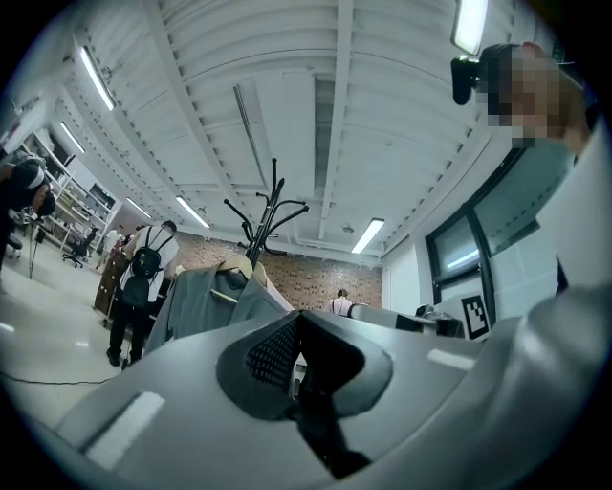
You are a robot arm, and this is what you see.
Distance of the rack @ (270, 207) from the lens? Tell me briefly. -> Close to 0.62 m.
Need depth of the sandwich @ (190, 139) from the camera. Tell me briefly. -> No sandwich in view, so I can't say.
How far away from the viewer does the grey garment @ (201, 300) sit? Tell me briefly. -> Approximately 0.37 m.
